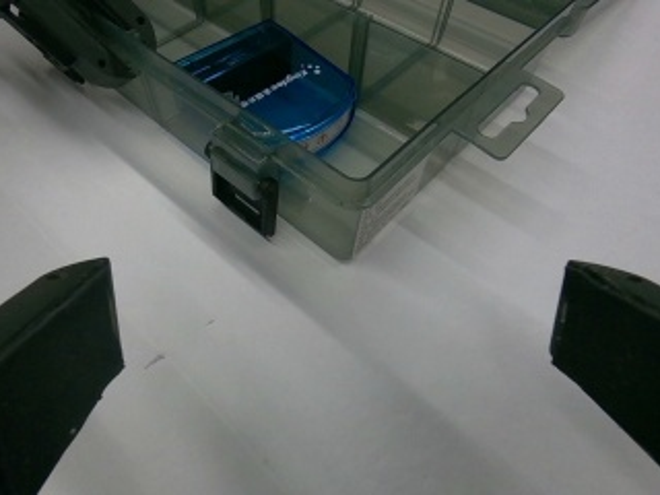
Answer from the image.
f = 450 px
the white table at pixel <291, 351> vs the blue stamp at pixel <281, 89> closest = the white table
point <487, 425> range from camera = 124 mm
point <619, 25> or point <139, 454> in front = point <139, 454>
